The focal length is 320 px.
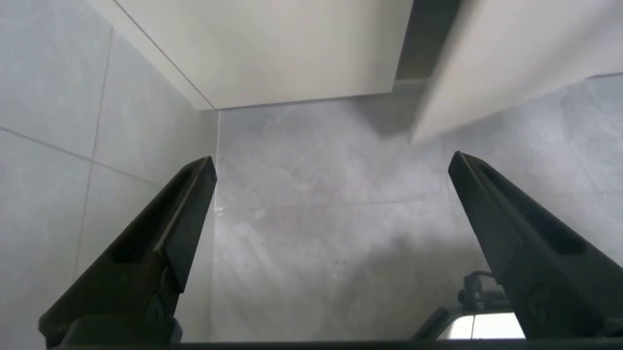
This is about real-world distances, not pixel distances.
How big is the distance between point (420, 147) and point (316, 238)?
32.5 cm

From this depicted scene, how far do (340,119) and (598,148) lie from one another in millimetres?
577

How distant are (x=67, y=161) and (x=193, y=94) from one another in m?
0.319

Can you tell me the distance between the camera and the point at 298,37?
498mm

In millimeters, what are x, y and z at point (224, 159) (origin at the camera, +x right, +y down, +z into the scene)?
(-221, -46, 797)

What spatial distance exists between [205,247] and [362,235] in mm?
358

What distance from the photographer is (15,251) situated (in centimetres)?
30.9

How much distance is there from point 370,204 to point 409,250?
0.430ft

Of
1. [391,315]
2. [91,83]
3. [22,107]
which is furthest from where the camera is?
[391,315]

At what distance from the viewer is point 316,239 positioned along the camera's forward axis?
729 millimetres

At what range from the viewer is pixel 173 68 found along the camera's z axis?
55.4cm

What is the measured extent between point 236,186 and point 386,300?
1.429 feet

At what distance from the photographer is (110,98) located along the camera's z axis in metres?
0.437

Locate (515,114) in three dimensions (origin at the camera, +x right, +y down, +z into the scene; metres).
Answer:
(0.478, -0.151, 0.746)

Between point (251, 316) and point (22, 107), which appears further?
point (251, 316)

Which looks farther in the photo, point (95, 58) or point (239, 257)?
point (239, 257)

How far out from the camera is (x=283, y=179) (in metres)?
0.771

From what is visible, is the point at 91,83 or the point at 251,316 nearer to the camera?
the point at 91,83

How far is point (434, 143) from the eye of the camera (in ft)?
2.476

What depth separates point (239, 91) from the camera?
647mm

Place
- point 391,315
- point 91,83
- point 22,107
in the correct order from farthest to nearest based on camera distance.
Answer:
1. point 391,315
2. point 91,83
3. point 22,107

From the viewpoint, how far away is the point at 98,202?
41.4cm

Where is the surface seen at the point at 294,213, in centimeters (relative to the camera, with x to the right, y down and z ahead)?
(-4.2, 8.3, 74.9)
